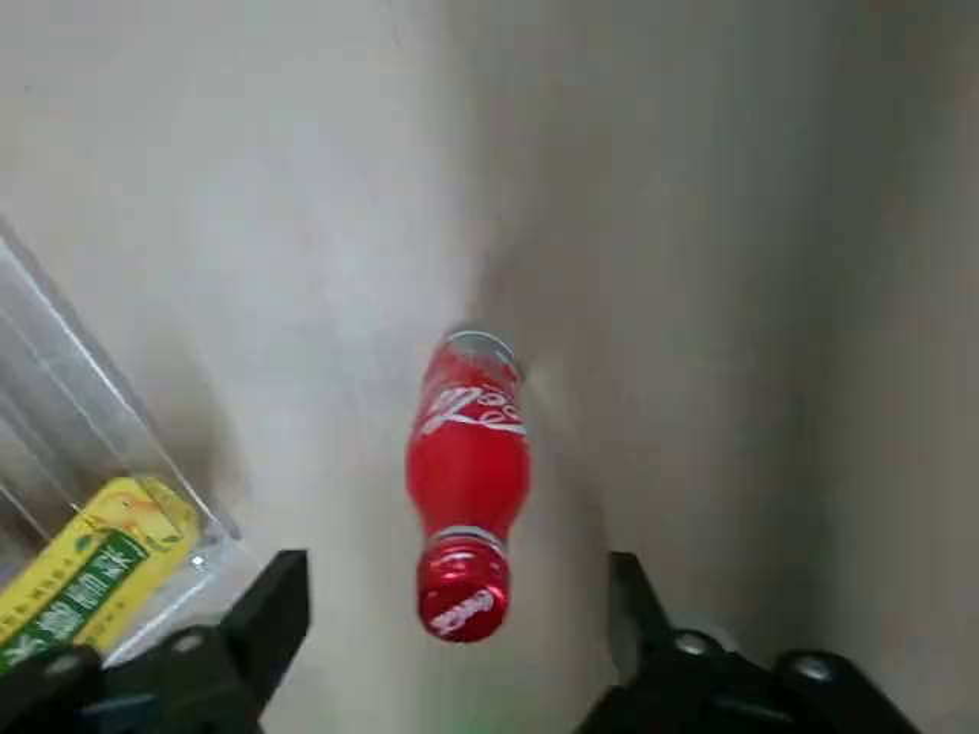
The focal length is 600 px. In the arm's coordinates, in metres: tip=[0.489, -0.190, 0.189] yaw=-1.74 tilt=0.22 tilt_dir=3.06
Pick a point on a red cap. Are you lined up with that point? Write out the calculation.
Red cap: pixel (464, 589)
Spot straight below the gripper: (469, 440)
Gap right in the picture ≈ 0.000 m
Gap up in the picture ≈ -0.018 m
Picture right, in the arm's axes = (cos(yaw), sin(yaw)) = (cos(-1.74), sin(-1.74)) = (-0.168, -0.986)
Picture up, in the arm's axes = (-sin(yaw), cos(yaw)) = (0.986, -0.168)
Move = gap right × picture right + gap up × picture up = 0.000 × (-0.168, -0.986) + (-0.018) × (0.986, -0.168) = (-0.018, 0.003) m
Goal = tip + move = (0.489, -0.190) + (-0.018, 0.003) = (0.471, -0.187) m
Length of the move = √((-0.018)² + 0.003²) = 0.018 m
Lined up (within 0.02 m)? 0.018 < 0.02, so yes
